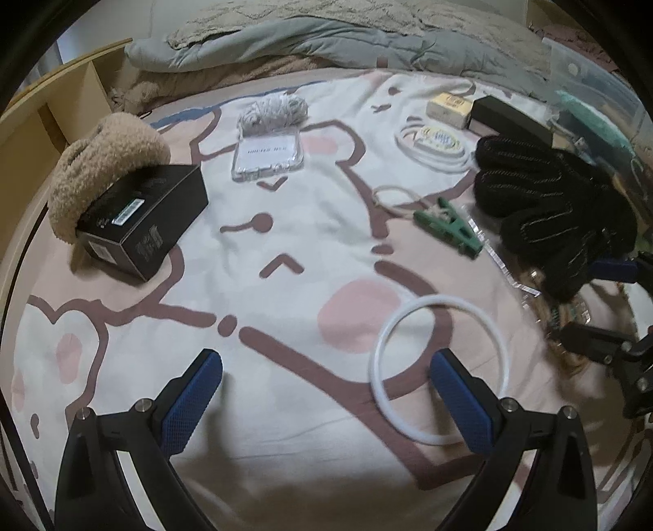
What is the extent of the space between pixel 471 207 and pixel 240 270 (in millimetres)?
184

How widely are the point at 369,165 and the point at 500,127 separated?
196 millimetres

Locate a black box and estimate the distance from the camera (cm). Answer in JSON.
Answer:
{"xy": [143, 217], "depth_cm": 13.9}

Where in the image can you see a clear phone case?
(267,157)

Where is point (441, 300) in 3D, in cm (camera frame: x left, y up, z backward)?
(-6.9, -1.1, -13.5)

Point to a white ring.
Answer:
(374, 368)

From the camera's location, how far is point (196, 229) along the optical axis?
19.0 cm

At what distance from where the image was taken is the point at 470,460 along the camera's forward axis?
0.084 m

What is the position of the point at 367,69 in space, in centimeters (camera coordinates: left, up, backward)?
(-10.6, 51.4, -44.4)

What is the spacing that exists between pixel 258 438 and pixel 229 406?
0.076 ft

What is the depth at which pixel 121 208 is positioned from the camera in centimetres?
14.2

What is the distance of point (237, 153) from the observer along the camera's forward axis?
23.1 centimetres

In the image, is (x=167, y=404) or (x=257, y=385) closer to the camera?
(x=167, y=404)

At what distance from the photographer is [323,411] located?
0.111 metres

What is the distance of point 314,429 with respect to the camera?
0.106 metres

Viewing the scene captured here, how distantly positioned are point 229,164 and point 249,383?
220mm

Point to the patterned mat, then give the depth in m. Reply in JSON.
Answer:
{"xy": [253, 311], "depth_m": 0.145}

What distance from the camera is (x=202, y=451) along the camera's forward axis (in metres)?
0.097

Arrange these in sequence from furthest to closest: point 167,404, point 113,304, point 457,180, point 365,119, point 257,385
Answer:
1. point 365,119
2. point 457,180
3. point 113,304
4. point 257,385
5. point 167,404

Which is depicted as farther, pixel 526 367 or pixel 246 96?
pixel 246 96

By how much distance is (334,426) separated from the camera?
0.349 feet

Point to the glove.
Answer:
(547,208)
